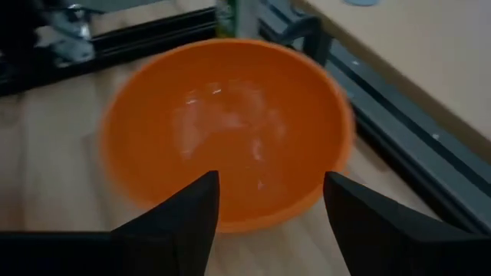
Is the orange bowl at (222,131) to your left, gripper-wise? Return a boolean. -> true
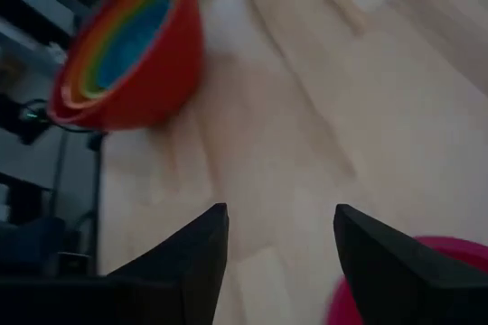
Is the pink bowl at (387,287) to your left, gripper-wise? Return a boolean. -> false
